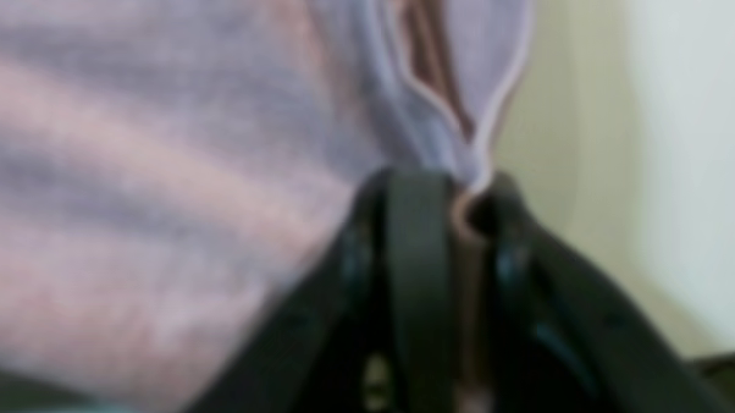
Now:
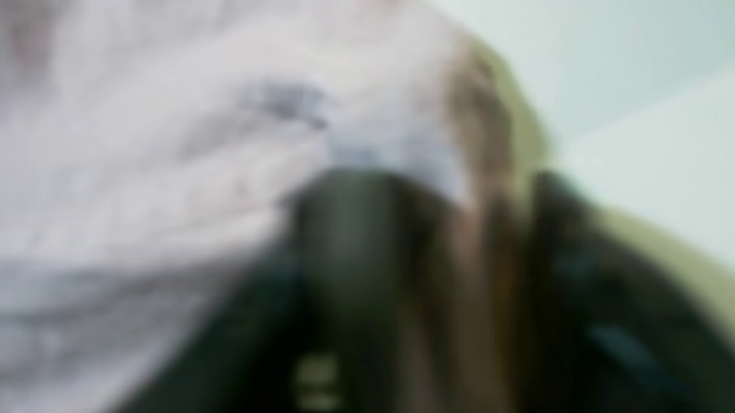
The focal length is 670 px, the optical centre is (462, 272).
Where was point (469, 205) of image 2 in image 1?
moved
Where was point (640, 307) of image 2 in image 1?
on the gripper
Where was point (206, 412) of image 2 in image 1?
on the gripper
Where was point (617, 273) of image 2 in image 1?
on the gripper
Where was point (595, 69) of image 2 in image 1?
out of view
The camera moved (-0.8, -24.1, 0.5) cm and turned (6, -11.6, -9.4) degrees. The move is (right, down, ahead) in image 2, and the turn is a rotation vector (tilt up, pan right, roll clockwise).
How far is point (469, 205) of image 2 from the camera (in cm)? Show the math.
In image 1: it moved, so can't triangulate
Depth by eye ≈ 10.5 cm
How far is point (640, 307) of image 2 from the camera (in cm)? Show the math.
In image 1: it moves with the camera, so can't triangulate
Depth by eye ≈ 8.5 cm
